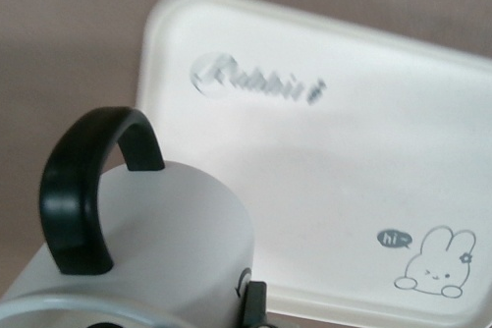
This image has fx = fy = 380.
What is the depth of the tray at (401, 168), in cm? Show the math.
Actual size ≈ 22.4 cm
Edges: (305, 316), (377, 32)
Apparent size = sqrt((377 - 305)^2 + (316 - 32)^2) = 293 px
Depth = focal length * actual size / apparent size = 380 * 22.4 / 293 = 29.1 cm
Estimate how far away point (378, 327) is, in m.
0.322
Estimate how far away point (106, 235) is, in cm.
12.4
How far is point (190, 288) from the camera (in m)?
0.117
